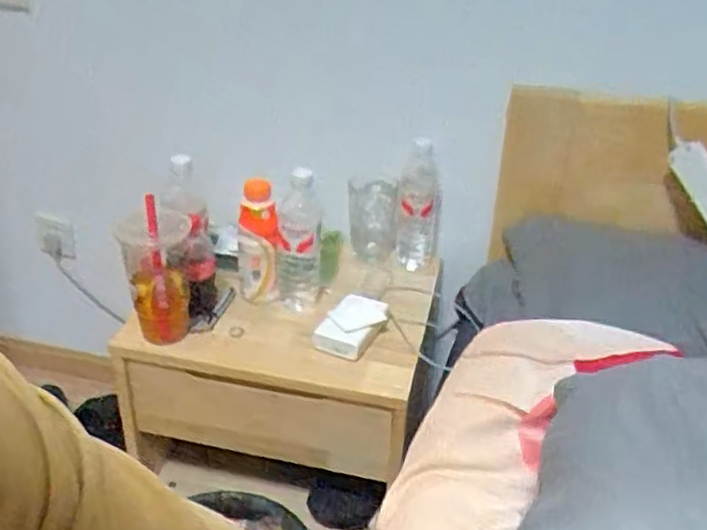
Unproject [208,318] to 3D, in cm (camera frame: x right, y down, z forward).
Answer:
(-21.5, 7.9, 103.6)

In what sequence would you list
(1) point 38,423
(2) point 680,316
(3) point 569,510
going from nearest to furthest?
(1) point 38,423
(3) point 569,510
(2) point 680,316

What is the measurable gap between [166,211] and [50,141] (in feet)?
1.831

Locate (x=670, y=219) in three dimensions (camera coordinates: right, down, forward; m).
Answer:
(0.456, -0.066, 1.043)

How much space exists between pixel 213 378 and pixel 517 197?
648mm

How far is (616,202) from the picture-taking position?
113.3 centimetres

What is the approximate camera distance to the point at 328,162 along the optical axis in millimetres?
1214

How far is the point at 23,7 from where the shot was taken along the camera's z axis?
123.7 centimetres

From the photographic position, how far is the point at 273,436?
1007mm

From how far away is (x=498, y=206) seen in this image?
1.336m

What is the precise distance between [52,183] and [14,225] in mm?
132

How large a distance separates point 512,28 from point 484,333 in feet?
1.235

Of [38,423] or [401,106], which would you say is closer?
[38,423]

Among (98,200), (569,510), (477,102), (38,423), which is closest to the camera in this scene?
(38,423)

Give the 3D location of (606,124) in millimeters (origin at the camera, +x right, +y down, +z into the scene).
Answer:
(355, -198, 1013)

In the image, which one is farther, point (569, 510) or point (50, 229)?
point (50, 229)

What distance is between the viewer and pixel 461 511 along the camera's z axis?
754 millimetres

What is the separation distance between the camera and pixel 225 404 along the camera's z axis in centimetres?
100.6

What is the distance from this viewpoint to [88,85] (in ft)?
4.255

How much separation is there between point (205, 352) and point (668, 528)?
2.161ft

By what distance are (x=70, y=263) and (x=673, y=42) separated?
1172 millimetres

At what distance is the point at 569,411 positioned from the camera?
642 mm
